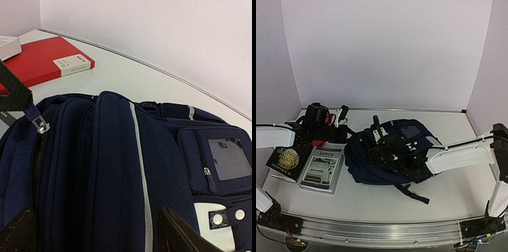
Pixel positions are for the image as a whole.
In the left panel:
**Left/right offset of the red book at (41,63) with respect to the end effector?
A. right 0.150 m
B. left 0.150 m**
B

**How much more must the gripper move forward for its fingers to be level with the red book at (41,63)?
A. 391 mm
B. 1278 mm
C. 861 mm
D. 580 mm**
A

